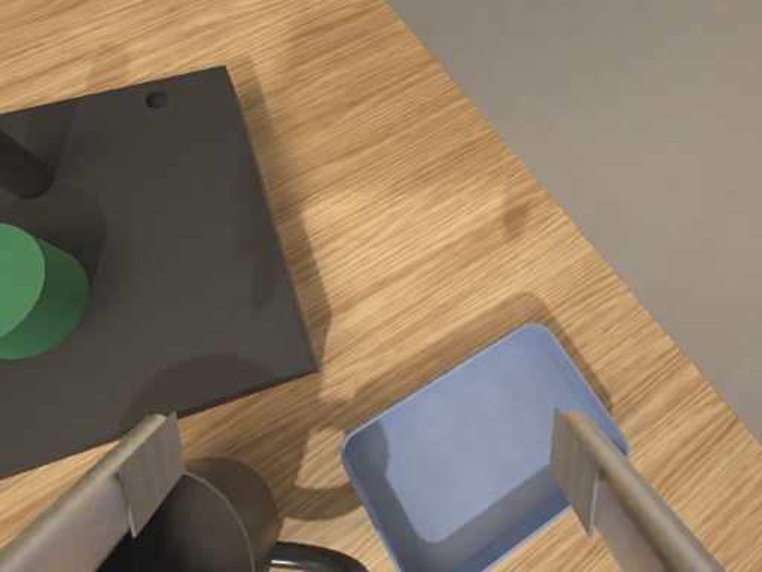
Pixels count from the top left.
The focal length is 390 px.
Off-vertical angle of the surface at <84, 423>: 90 degrees
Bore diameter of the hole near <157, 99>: 0.013 meters
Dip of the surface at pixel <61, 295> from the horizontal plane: 90 degrees
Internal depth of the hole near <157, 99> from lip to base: 0.005 meters
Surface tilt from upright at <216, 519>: 90 degrees
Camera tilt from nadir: 17 degrees
